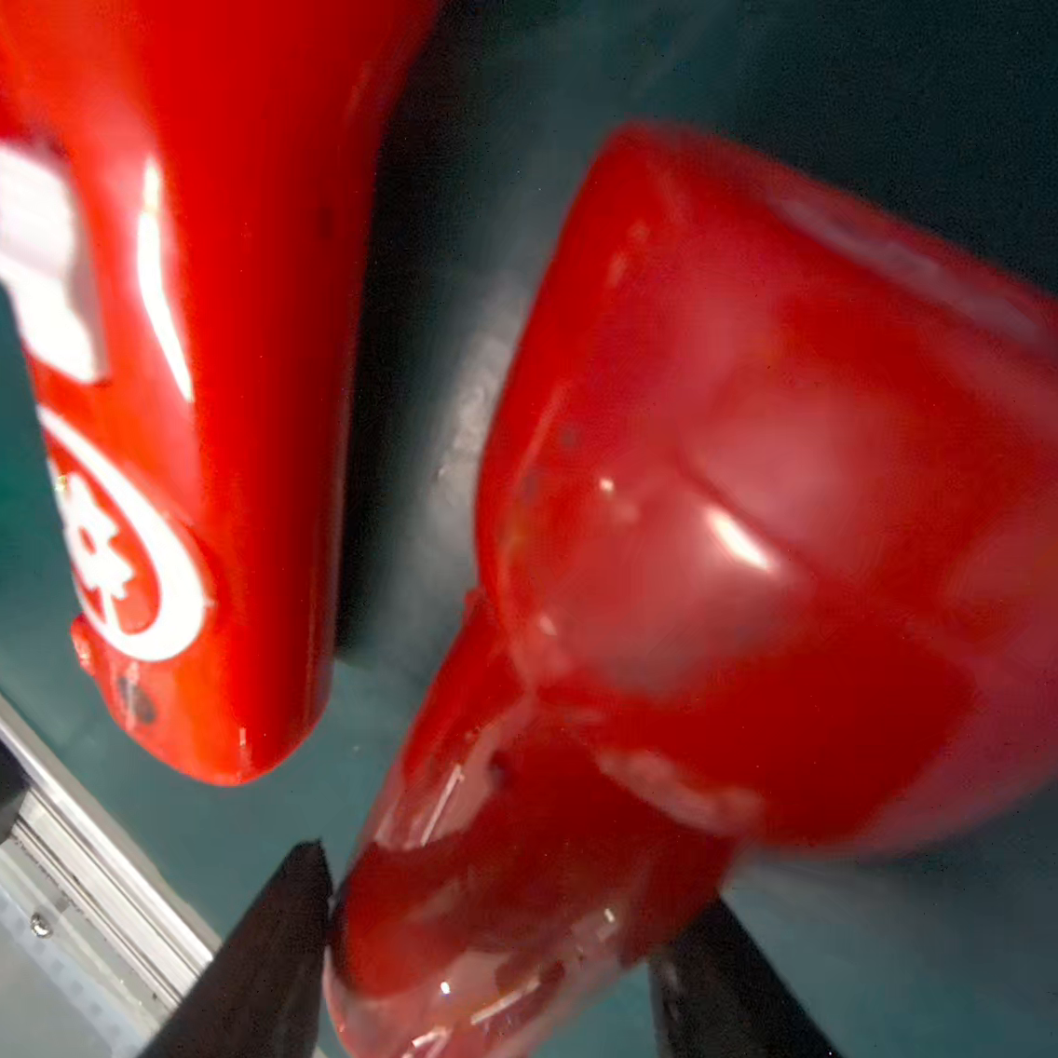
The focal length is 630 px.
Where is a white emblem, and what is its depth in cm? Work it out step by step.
Position in the image: (104, 572)
Edge pixels: (80, 433), (168, 658)
Apparent size = sqrt((168 - 80)**2 + (658 - 433)**2) = 242 px
Real size ~ 2.7 cm
Depth = focal length * real size / apparent size = 630 * 2.7 / 242 = 7.0 cm
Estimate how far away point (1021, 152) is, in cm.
5.4
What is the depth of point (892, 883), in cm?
8.5
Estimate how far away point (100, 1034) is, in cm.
26.0
